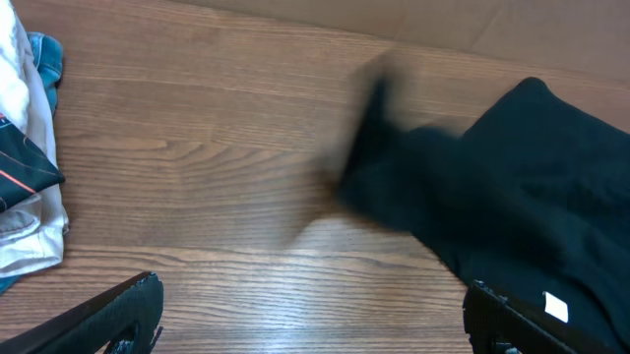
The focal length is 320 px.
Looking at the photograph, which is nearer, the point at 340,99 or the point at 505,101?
the point at 340,99

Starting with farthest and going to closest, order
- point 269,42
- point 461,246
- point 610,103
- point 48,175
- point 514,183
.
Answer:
1. point 610,103
2. point 269,42
3. point 514,183
4. point 461,246
5. point 48,175

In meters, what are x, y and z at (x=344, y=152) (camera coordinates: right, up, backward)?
(0.035, 0.031, -0.400)

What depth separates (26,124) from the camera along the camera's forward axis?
0.807 feet

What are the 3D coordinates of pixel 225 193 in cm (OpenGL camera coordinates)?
(-9.6, -1.6, -33.9)

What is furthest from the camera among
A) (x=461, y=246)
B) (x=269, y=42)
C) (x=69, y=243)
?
(x=269, y=42)

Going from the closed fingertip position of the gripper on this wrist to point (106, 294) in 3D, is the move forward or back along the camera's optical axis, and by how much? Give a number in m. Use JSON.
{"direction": "back", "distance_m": 0.020}

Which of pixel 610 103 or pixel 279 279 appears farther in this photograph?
pixel 610 103

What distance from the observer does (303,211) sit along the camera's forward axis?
0.348 m

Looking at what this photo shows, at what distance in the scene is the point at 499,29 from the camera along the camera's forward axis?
0.531 metres

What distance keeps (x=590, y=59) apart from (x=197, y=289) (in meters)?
0.756

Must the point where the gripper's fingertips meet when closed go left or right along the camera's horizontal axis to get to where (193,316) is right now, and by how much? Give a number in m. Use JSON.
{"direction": "left", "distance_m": 0.106}

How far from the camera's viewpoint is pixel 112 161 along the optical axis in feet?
1.083

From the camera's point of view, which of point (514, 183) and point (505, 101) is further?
point (505, 101)

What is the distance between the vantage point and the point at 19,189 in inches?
8.42

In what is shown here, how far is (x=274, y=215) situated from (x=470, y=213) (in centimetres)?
23.3

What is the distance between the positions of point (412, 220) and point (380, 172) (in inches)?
2.69

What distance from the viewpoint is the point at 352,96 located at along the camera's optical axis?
453mm

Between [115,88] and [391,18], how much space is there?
1.346ft

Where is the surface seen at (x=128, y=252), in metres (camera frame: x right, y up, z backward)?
(-0.172, -0.068, -0.290)

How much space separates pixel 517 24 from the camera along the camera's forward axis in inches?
20.58

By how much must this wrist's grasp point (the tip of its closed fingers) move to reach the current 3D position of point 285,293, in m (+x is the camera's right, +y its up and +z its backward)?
(-0.028, -0.076, -0.207)

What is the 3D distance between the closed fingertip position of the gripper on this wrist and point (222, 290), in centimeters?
22.5

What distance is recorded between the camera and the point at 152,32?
0.433 m

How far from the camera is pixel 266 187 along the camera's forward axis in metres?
0.353

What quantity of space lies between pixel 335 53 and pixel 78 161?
36.5 centimetres

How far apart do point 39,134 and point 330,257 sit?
0.958 ft
